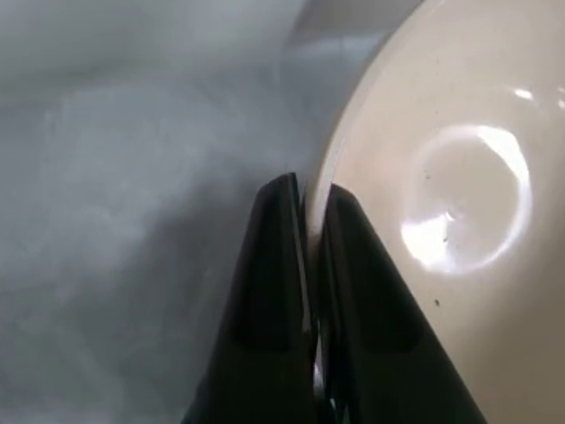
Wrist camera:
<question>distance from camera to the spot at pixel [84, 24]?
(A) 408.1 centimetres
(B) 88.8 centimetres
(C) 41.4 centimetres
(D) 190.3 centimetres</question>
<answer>(C)</answer>
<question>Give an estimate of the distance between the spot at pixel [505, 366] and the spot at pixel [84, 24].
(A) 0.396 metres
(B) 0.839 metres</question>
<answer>(A)</answer>
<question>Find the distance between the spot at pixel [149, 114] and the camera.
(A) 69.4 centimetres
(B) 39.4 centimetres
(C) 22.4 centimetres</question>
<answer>(A)</answer>
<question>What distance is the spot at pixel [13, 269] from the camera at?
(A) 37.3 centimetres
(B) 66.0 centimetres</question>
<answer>(B)</answer>
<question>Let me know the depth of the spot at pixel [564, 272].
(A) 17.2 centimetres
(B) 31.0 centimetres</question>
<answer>(A)</answer>
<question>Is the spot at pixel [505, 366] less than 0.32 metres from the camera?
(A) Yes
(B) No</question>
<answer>(A)</answer>
